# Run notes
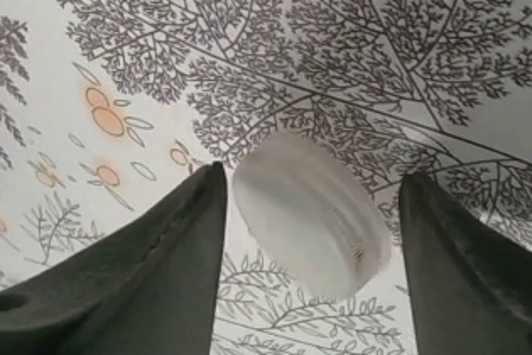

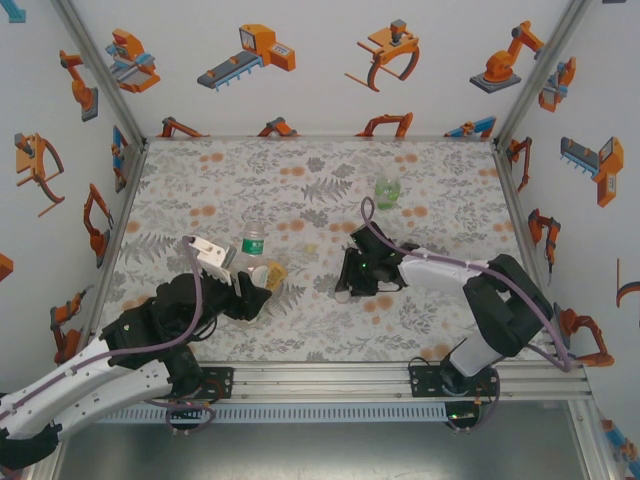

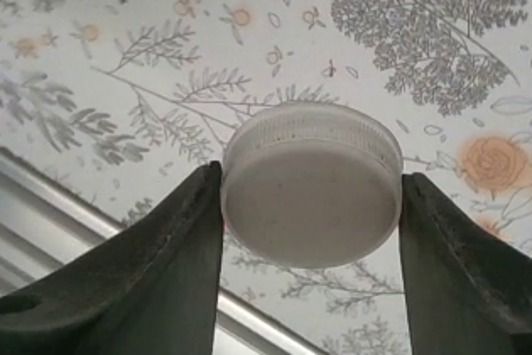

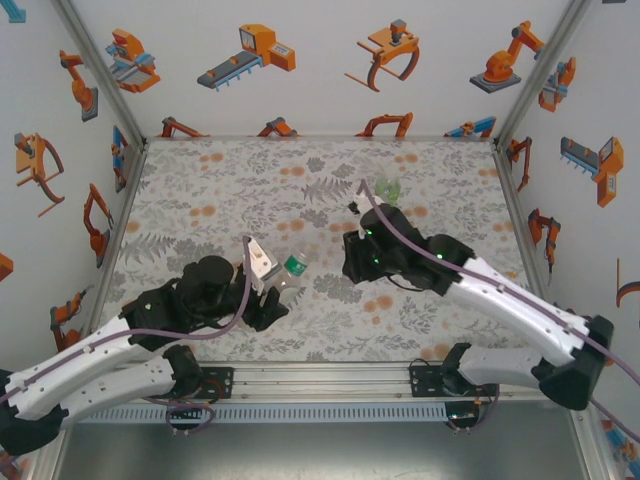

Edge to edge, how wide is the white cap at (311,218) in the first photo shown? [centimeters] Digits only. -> 4.1
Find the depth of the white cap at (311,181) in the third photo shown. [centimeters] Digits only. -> 13.6
